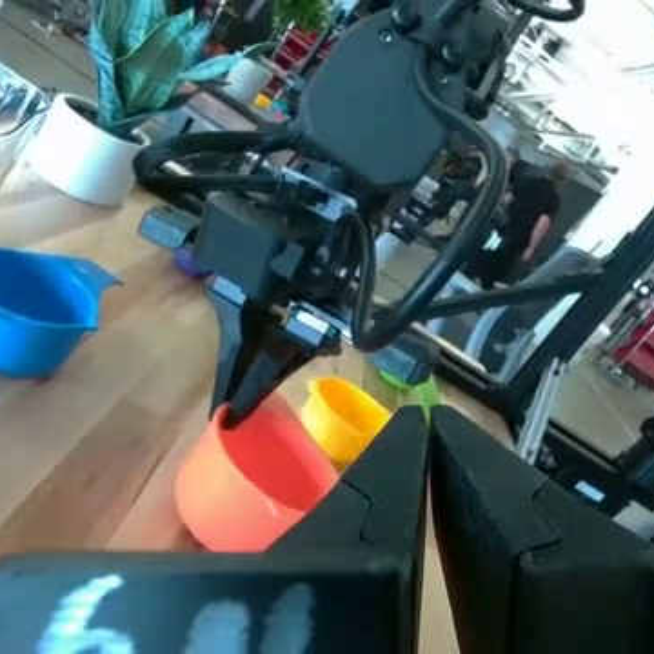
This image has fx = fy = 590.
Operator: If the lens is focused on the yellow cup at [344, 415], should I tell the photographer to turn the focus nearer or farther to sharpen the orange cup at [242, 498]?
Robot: Nearer
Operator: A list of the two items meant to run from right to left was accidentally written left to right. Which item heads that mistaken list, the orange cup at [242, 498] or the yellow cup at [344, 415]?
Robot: The orange cup
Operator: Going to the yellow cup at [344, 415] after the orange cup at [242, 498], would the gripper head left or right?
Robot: Right
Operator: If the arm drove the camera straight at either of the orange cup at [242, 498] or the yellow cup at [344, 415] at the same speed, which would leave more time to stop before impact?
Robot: The yellow cup
